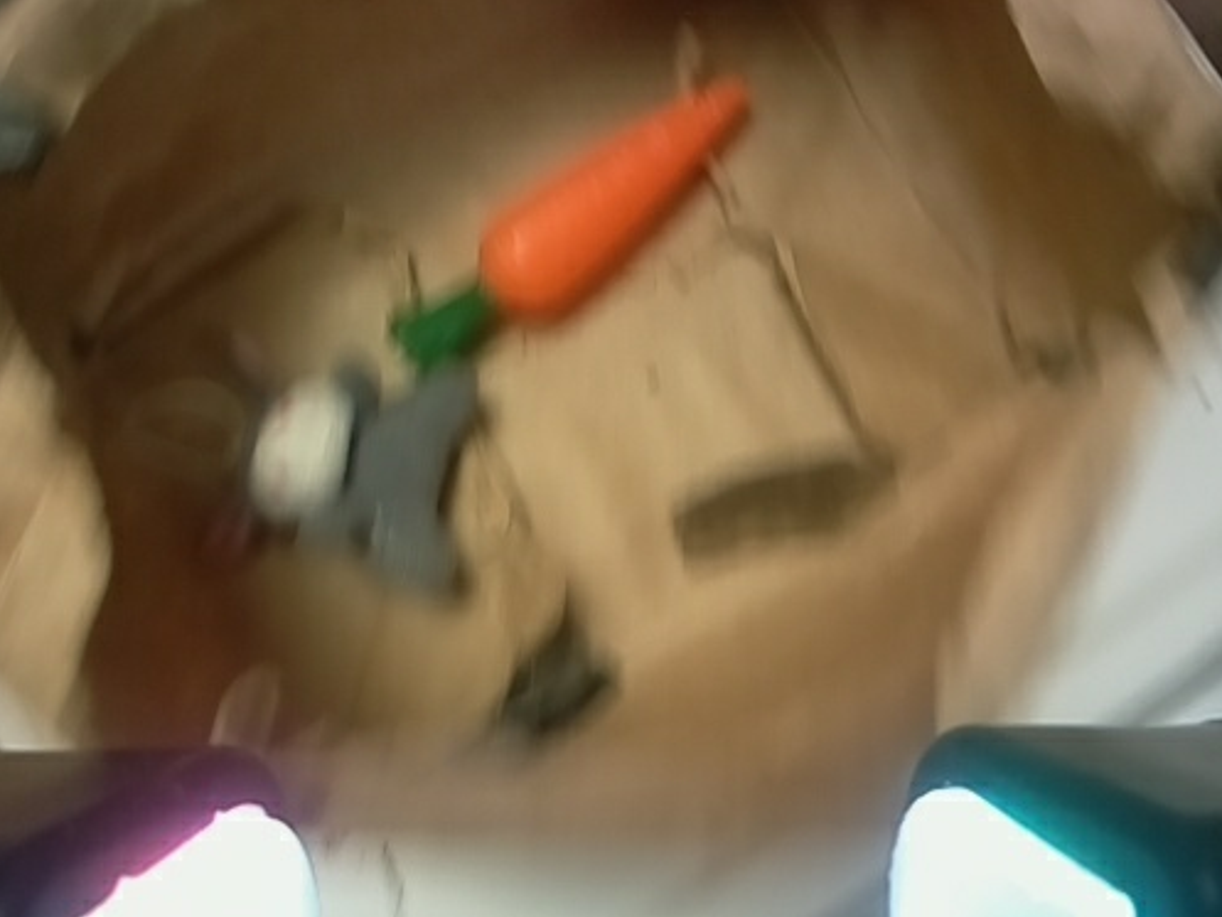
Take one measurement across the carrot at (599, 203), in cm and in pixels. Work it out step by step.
Real size ≈ 12.7 cm
Edges: (420, 368), (736, 79)
Size in pixels = √((736 - 420)² + (368 - 79)²) = 428 px
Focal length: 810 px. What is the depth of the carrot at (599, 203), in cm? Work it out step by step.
Distance = focal length · real size / size in pixels = 810 · 12.7 / 428 = 24.0 cm
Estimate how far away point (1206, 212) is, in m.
0.124
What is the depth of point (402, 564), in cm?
21.1
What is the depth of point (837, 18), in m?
0.240
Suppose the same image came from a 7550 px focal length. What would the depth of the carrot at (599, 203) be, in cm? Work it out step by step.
Distance = focal length · real size / size in pixels = 7550 · 12.7 / 428 = 224.0 cm
